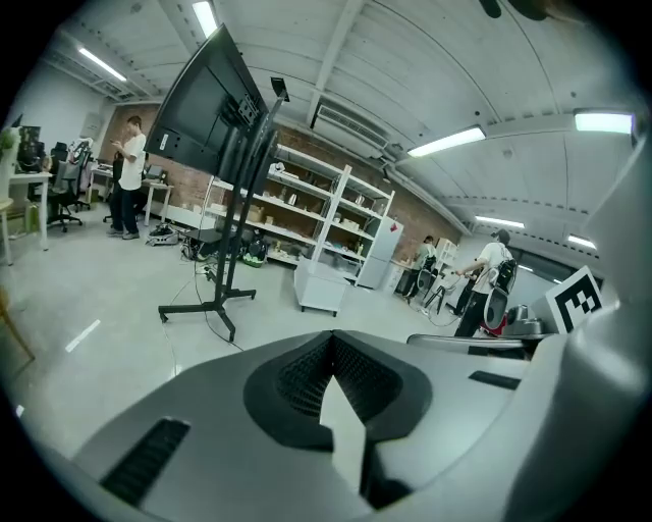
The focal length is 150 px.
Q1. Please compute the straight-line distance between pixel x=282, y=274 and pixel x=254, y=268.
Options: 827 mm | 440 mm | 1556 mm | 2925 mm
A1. 440 mm

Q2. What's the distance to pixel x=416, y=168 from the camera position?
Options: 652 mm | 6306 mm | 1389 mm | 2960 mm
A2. 2960 mm

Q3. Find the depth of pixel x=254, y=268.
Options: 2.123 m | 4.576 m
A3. 2.123 m

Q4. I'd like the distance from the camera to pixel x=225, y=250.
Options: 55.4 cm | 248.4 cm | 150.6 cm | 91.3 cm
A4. 91.3 cm

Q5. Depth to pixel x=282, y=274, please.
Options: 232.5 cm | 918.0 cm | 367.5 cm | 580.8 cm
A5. 232.5 cm

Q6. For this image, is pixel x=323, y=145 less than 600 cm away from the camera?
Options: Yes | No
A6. Yes

